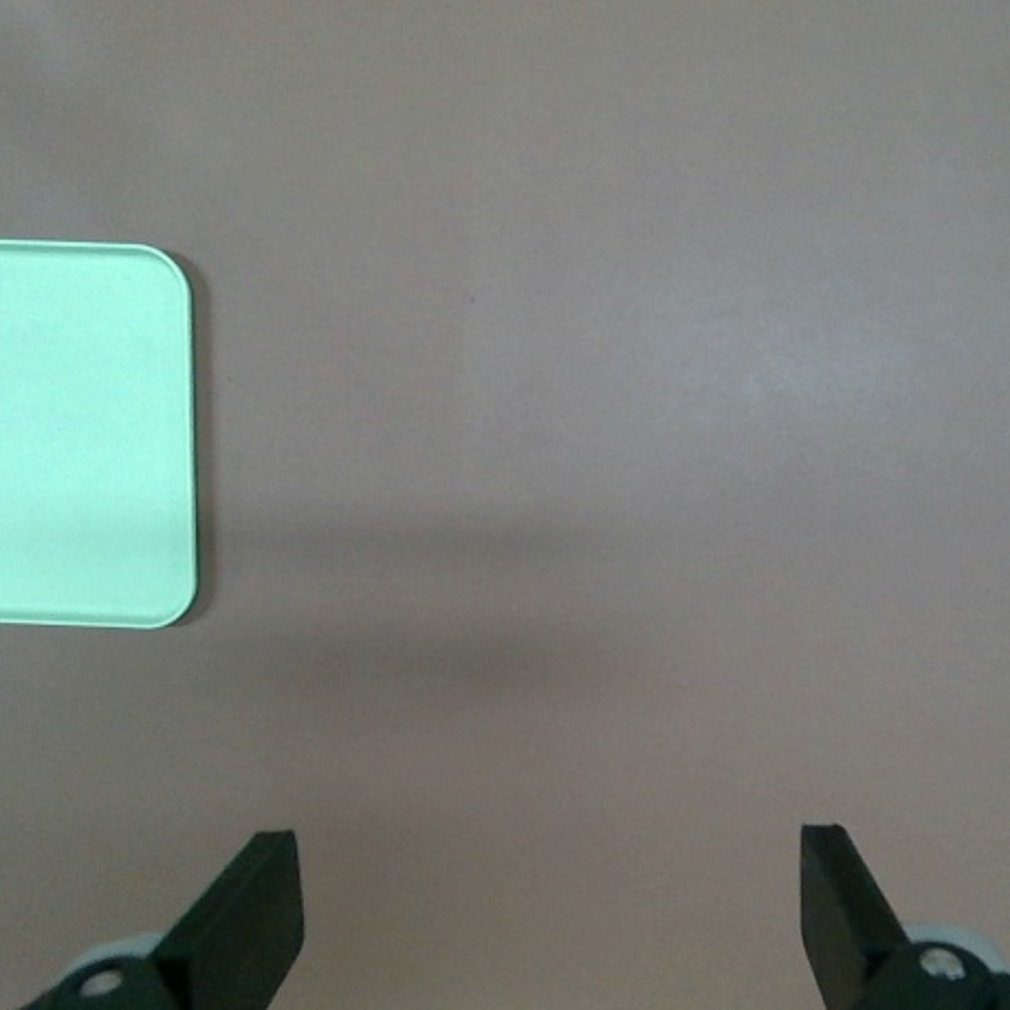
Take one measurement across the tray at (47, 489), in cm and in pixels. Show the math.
Real span ≈ 26.8 cm
Opposite edges: (47, 243), (47, 623)
Apparent span = 623 - 243 = 380 px
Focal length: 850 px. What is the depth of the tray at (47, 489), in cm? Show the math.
Depth = focal length · real span / apparent span = 850 · 26.8 / 380 = 59.9 cm
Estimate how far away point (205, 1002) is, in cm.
11.5
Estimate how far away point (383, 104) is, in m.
0.567
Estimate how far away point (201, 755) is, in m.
0.626
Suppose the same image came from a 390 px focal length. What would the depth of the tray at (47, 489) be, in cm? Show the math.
Depth = focal length · real span / apparent span = 390 · 26.8 / 380 = 27.5 cm
